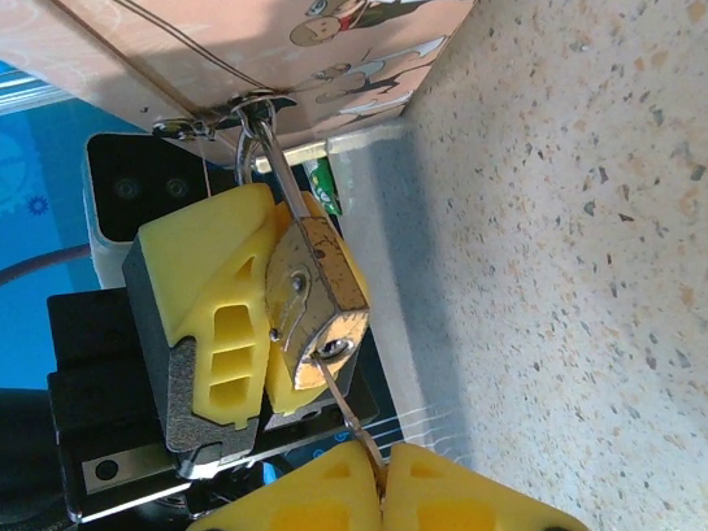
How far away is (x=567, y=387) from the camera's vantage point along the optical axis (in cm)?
14.4

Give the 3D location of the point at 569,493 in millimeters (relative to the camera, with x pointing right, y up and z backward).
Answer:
(72, -77, -164)

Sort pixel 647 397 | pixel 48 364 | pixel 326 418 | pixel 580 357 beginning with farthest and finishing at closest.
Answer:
pixel 48 364
pixel 326 418
pixel 580 357
pixel 647 397

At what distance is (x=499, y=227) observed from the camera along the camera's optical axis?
0.531ft

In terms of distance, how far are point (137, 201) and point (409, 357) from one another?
29.4 centimetres

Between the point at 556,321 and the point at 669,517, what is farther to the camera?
the point at 556,321

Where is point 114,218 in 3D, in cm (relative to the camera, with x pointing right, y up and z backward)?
(-8.4, 1.6, -18.3)

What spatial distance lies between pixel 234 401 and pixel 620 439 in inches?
3.92

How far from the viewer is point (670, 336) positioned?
9.3 cm

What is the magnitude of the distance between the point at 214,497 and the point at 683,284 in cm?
17.5

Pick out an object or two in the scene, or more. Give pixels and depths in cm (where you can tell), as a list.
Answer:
- thin grey key (350,416)
- small brass padlock (316,299): 10.0 cm

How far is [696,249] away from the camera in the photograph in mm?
81

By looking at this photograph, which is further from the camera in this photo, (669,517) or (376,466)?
(669,517)

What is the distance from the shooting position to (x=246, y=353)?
0.13 metres

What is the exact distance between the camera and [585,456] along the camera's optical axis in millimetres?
144

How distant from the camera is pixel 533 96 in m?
0.12

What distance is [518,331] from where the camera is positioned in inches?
6.69

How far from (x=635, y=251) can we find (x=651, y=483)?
0.06m
